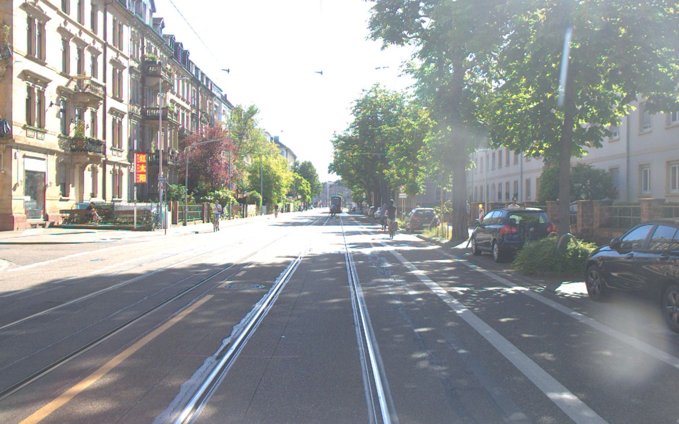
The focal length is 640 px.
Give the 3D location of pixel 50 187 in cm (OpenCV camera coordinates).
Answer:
(-1665, -132, 3744)

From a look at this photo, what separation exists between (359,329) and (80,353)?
10.3 ft

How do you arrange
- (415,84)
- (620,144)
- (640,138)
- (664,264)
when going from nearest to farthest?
(664,264) → (415,84) → (640,138) → (620,144)

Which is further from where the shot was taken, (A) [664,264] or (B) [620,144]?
(B) [620,144]

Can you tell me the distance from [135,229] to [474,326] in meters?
31.7

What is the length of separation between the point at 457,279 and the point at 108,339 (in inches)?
323

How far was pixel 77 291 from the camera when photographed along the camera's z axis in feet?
36.7

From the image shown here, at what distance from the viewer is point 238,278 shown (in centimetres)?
1305

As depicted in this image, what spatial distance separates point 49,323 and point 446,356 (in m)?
5.09

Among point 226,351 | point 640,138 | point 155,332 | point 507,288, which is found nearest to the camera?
point 226,351

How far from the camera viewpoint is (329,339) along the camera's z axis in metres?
7.23

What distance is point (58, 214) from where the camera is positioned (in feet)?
125

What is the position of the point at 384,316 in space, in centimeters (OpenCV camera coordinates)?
(62, 136, 880)

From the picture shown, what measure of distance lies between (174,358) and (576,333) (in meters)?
4.86

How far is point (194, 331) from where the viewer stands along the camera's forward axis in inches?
300

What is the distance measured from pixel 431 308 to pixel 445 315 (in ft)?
1.68

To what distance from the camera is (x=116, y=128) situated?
159 feet

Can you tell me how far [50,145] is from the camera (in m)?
37.4

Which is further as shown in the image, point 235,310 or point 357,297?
point 357,297

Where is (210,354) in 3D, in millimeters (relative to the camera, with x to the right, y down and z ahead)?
(-1312, 1382, 6575)

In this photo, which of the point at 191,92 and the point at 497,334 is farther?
the point at 191,92

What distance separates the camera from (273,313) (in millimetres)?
9084

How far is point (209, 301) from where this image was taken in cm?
1003
